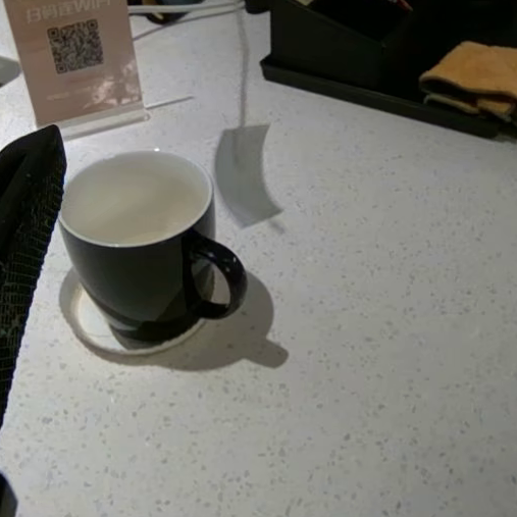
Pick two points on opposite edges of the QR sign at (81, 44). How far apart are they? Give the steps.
Physical size: about 4.2 cm
Edges: (51, 51), (100, 41)
Size in pixels = sqrt((100 - 51)^2 + (51 - 41)^2) = 50 px
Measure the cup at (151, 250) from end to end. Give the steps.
Physical size: about 11.8 cm
Edges: (117, 155), (182, 332)
Size in pixels = sqrt((182 - 117)^2 + (332 - 155)^2) = 189 px
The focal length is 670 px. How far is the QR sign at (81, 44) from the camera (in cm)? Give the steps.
Distance = focal length * physical size / size in pixels = 670 * 4.2 / 50 = 56.3 cm
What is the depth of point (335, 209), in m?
0.511
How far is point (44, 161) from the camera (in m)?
0.125
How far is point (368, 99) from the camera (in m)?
0.612
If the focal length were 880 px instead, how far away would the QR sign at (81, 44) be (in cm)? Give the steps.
Distance = focal length * physical size / size in pixels = 880 * 4.2 / 50 = 73.9 cm
